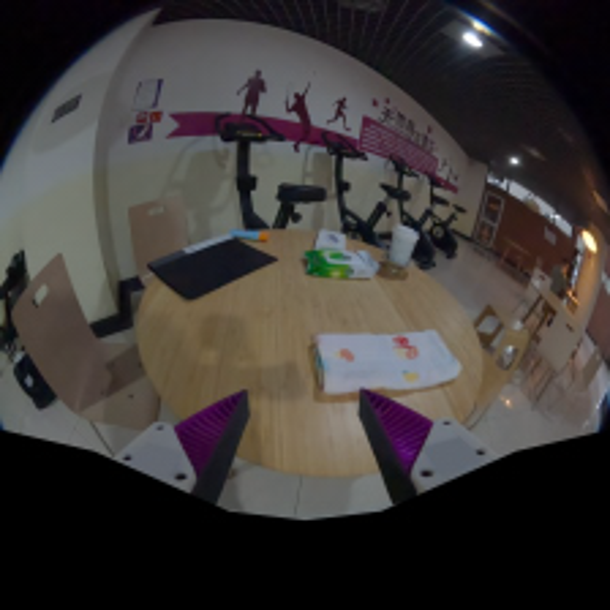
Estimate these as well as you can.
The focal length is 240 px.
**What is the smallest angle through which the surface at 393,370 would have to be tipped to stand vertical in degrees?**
88 deg

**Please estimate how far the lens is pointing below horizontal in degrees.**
35 deg

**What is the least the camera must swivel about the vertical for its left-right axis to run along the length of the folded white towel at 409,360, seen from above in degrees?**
10 deg

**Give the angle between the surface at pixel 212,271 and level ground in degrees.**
3 deg

